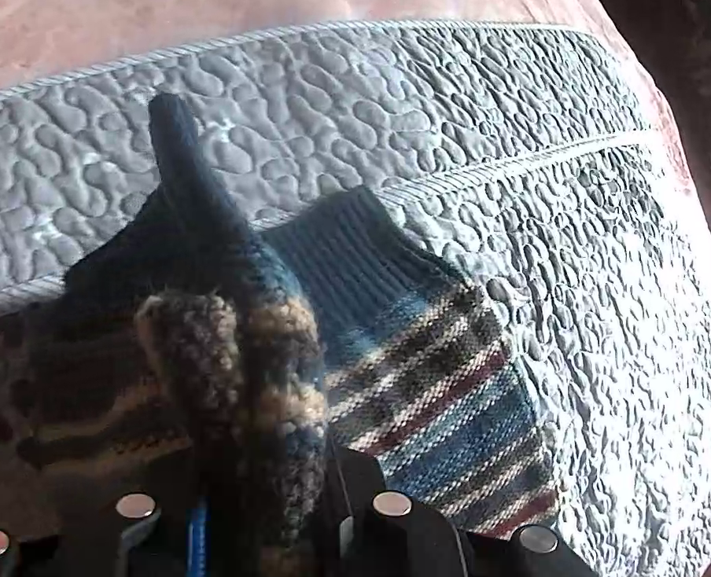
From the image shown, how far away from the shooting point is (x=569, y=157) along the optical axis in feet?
1.483

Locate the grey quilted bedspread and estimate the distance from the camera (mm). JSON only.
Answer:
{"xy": [419, 108], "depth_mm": 378}

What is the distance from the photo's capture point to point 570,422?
0.385 meters

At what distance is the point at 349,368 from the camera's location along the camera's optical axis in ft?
0.942

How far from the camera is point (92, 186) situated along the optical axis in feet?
0.896

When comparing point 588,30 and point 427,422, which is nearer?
point 427,422

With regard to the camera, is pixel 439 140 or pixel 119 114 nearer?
pixel 119 114

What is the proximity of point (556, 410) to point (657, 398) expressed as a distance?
18.9cm

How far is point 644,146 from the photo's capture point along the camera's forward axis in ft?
1.773

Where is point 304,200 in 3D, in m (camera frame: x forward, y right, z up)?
(0.327, -0.034, 0.061)

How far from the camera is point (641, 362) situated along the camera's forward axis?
449mm

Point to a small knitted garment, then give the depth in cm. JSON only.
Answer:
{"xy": [426, 383], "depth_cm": 30.2}

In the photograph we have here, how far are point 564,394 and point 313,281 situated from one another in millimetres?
247

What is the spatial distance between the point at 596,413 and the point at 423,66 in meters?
0.348

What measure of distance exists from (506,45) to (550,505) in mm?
435

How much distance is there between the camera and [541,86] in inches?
18.09

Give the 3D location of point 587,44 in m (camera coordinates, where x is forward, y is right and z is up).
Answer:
(0.526, 0.322, 0.313)

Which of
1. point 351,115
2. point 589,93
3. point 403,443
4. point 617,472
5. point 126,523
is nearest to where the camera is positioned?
point 126,523

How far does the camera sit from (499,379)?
1.047 ft
